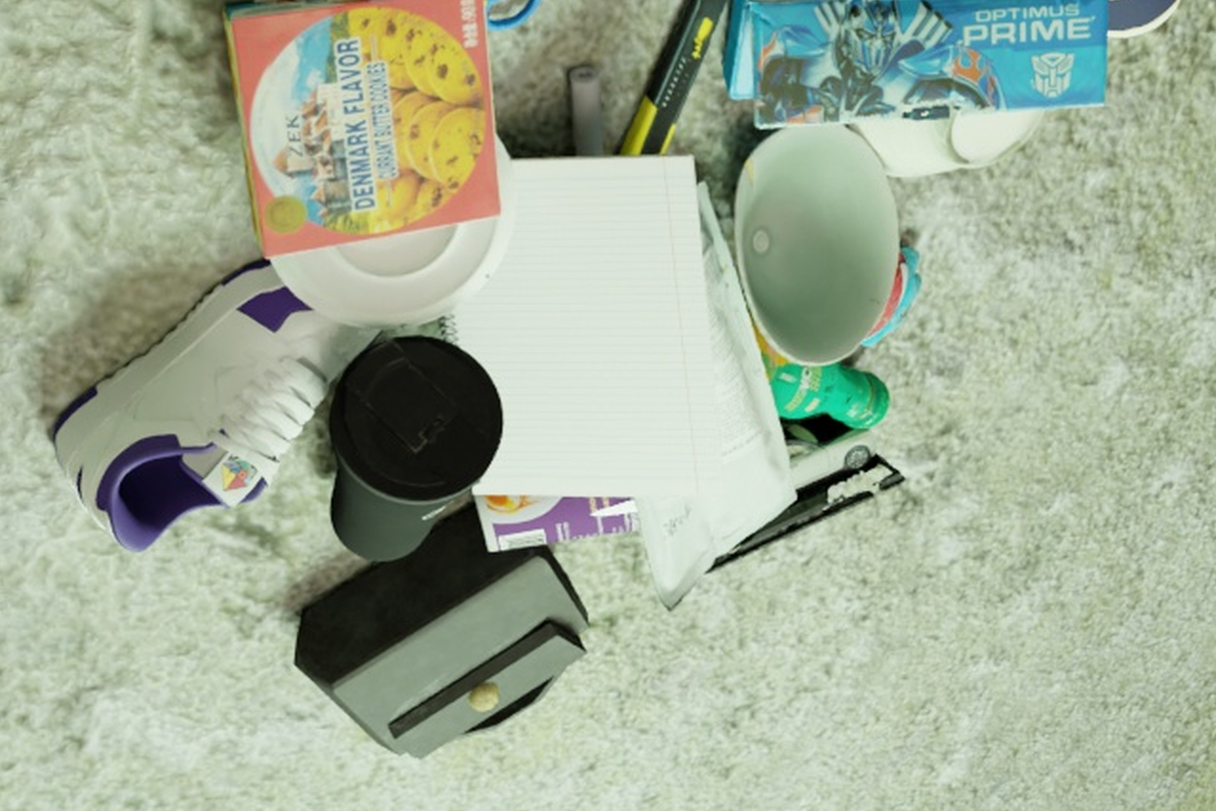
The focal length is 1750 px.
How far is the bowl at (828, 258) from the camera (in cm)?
123.5
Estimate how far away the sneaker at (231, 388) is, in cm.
108.3
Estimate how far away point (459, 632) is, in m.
1.299
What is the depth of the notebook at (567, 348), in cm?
112.4
